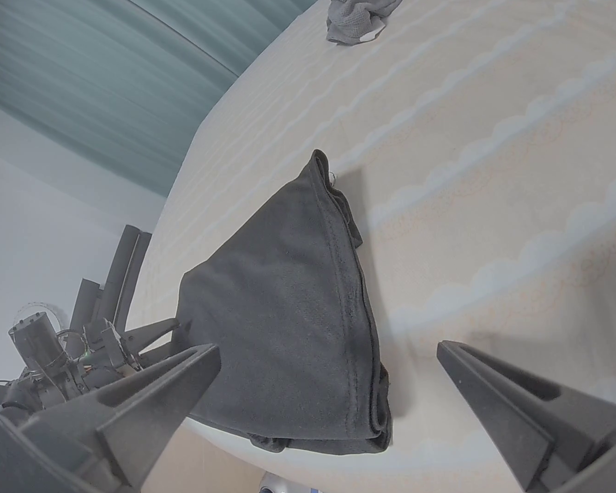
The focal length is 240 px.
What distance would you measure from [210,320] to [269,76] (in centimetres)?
64.3

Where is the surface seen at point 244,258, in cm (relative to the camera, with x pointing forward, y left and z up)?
(22.9, 6.2, -1.2)

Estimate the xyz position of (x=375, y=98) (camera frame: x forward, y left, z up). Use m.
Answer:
(0.215, -0.069, 0.153)

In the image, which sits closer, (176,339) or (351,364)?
(351,364)

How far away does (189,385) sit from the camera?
7.4cm

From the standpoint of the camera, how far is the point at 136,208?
2169mm

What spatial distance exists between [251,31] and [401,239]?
5.356ft

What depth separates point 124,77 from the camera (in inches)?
48.65

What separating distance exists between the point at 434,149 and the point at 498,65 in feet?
0.312

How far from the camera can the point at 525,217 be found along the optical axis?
0.096 meters

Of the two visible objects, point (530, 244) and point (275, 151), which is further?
point (275, 151)

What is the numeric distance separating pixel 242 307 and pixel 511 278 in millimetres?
200

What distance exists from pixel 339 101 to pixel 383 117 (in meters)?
0.091

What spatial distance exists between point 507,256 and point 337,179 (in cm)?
15.3

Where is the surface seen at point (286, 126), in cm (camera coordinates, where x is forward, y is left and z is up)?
(34.1, 3.5, 18.3)

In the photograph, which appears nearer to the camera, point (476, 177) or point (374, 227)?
point (476, 177)

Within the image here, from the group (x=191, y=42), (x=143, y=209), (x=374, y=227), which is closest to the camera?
(x=374, y=227)

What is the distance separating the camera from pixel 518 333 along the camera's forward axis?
85 millimetres

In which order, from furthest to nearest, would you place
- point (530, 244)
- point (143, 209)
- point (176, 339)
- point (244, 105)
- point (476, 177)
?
point (143, 209)
point (244, 105)
point (176, 339)
point (476, 177)
point (530, 244)

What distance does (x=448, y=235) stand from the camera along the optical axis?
12.7 cm

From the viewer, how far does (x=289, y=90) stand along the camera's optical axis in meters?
0.400

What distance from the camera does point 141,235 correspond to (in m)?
2.180

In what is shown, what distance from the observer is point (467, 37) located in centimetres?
15.0
